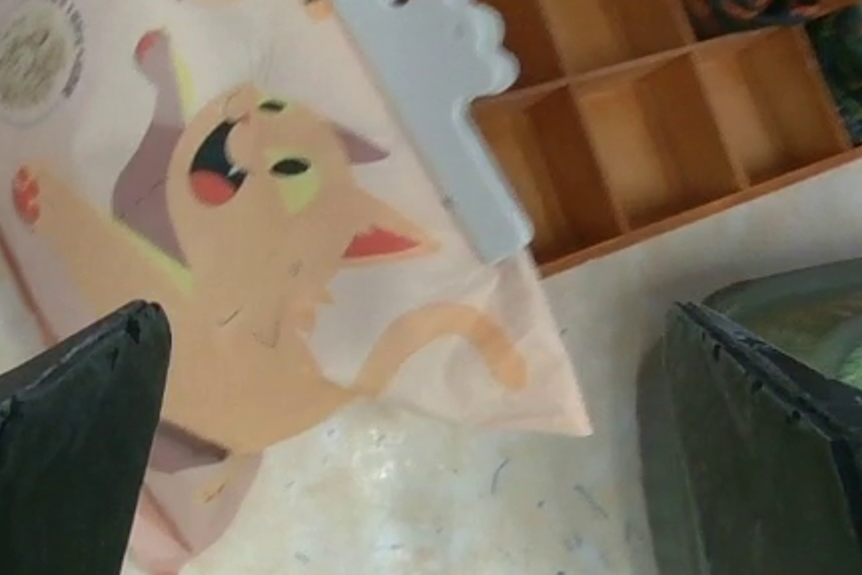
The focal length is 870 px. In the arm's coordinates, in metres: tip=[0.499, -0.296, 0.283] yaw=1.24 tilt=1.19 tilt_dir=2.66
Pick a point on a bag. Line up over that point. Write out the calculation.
Bag: pixel (148, 92)
Going straight down, the gripper lands at: (248, 400)
Error right in the image ≈ -0.043 m
Error up in the image ≈ 0.105 m
Image right, in the arm's axes = (cos(yaw), sin(yaw)) = (cos(1.24), sin(1.24)) = (0.325, 0.946)
Image up, in the arm's axes = (-sin(yaw), cos(yaw)) = (-0.946, 0.325)
Move = error right · image right + error up · image up = -0.043 · (0.325, 0.946) + 0.105 · (-0.946, 0.325) = (-0.113, -0.007) m
Target = tip + move = (0.499, -0.296) + (-0.113, -0.007) = (0.386, -0.303) m
Length of the move = √((-0.113)² + (-0.007)²) = 0.113 m
Lined up to begin with (within 0.02 m)? 0.113 ≥ 0.02, so no
